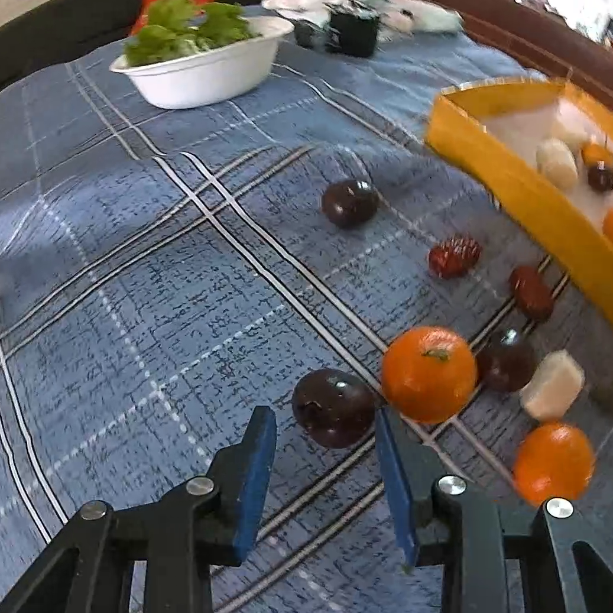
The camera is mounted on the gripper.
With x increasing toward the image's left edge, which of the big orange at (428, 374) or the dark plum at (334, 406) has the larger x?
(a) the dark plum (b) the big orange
(a)

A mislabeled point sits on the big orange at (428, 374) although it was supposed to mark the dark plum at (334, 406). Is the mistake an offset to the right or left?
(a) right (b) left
(a)

